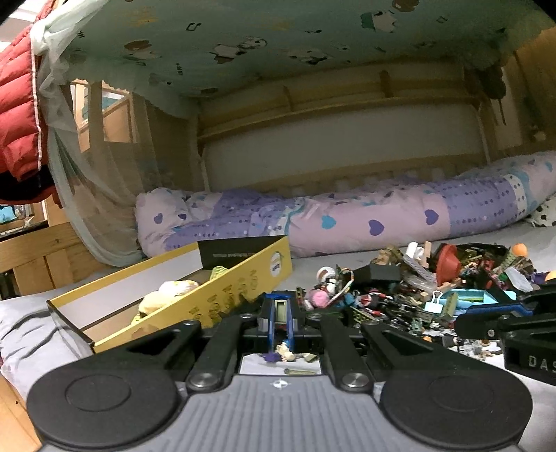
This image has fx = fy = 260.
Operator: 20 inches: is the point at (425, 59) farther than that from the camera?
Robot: Yes
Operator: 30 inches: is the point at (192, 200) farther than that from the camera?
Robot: Yes
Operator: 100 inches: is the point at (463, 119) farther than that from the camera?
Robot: No
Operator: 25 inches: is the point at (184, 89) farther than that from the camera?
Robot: Yes
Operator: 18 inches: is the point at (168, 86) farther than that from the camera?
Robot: Yes
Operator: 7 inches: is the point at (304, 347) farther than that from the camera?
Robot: No
